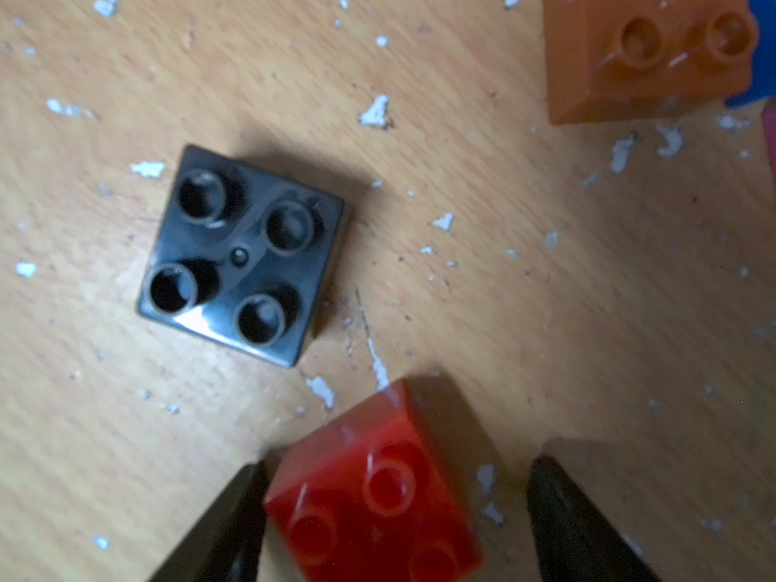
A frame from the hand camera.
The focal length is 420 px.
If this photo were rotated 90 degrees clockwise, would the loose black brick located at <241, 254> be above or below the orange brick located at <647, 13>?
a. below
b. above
b
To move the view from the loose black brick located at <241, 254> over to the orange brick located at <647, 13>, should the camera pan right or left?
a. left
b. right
b
